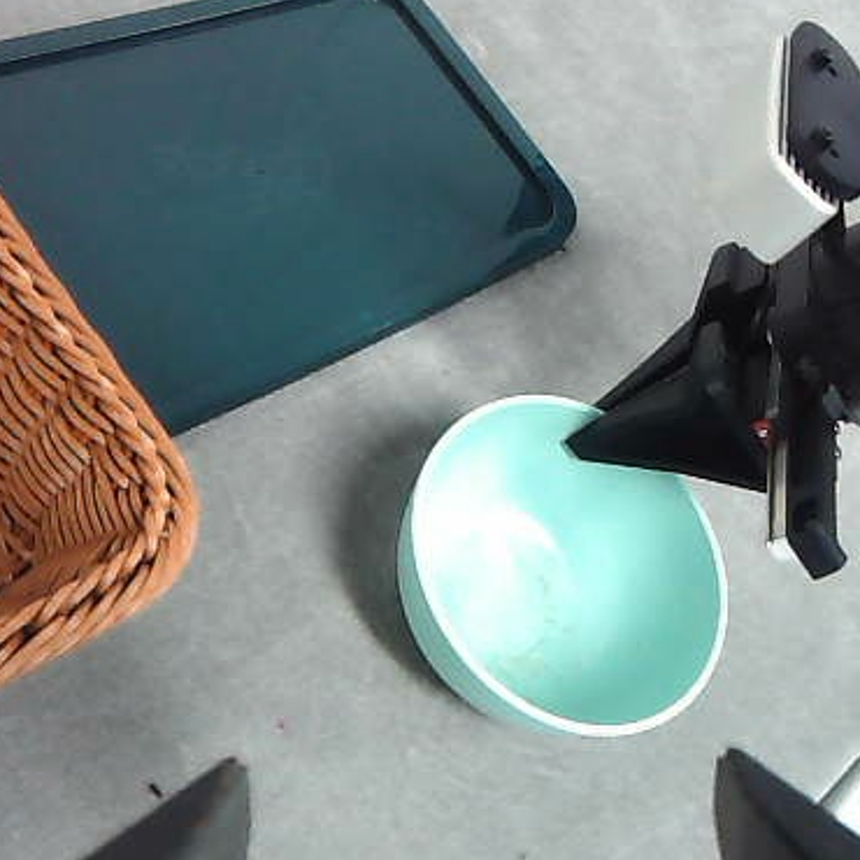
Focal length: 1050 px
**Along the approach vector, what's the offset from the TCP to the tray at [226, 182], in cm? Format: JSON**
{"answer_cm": 33.1}

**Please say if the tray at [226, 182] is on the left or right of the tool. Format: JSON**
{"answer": "left"}

